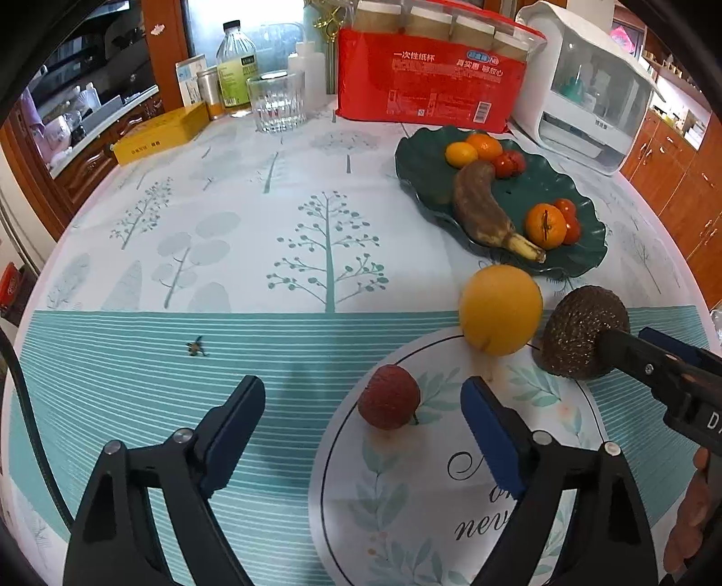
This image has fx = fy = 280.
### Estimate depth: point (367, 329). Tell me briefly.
Point (367, 329) has a depth from the camera of 17.0 cm.

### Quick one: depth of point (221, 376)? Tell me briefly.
In this image, the depth of point (221, 376) is roughly 15.0 cm.

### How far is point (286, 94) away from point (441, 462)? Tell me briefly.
From point (286, 94) to point (441, 462) it is 43.2 cm.

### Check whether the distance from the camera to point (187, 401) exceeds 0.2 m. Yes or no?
No

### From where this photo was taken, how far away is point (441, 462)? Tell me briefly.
Point (441, 462) has a depth from the camera of 12.8 cm.

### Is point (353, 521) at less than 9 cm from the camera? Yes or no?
No

